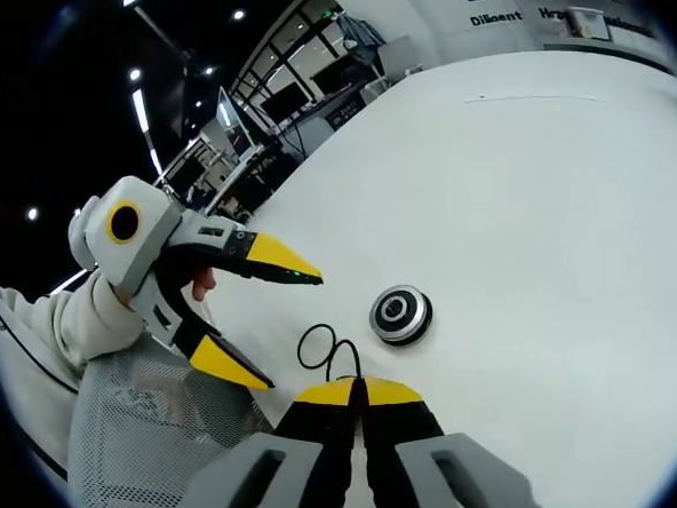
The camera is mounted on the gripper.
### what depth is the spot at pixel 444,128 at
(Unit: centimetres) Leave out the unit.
32

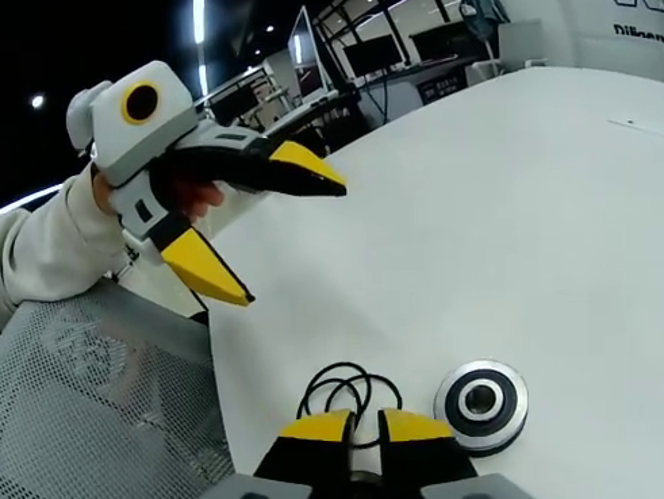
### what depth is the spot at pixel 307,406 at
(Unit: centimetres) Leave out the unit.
15

